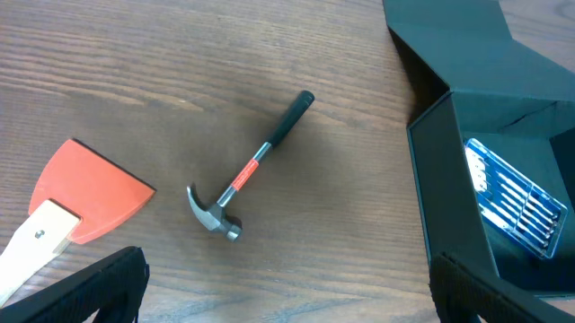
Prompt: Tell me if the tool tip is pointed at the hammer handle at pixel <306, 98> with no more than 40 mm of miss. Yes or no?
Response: Yes

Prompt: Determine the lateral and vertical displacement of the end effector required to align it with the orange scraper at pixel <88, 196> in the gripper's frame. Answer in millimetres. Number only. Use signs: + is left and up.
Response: +178, -68

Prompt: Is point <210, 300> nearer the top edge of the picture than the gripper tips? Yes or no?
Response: No

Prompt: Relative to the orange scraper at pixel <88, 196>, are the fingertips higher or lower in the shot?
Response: Lower

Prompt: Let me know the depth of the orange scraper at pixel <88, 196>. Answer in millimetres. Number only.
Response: 257

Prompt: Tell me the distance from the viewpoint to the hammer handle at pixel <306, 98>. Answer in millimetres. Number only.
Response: 334

